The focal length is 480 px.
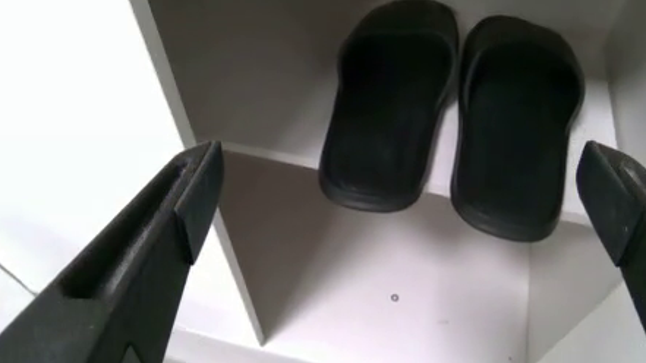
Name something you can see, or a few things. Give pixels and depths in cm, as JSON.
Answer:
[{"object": "shelf", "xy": [265, 92], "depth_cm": 39.4}, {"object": "black slippers", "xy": [380, 103], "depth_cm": 33.3}]

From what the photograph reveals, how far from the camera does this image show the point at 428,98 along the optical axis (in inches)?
12.85

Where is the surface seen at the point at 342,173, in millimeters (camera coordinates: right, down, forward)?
(14, -5, 318)

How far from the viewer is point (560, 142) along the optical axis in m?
0.307

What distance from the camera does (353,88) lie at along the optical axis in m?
0.341

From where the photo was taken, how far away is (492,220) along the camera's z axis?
0.286m

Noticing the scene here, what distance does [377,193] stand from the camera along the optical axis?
309 millimetres

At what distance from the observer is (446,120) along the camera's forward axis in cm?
33.6

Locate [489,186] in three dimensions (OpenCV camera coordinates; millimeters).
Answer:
(106, 3, 293)

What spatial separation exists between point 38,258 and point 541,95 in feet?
1.481

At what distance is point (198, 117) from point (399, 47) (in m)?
0.165

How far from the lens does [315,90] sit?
392 mm

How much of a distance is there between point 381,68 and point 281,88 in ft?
0.308

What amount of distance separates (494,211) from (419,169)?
5.6 cm

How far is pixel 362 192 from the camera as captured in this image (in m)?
0.311
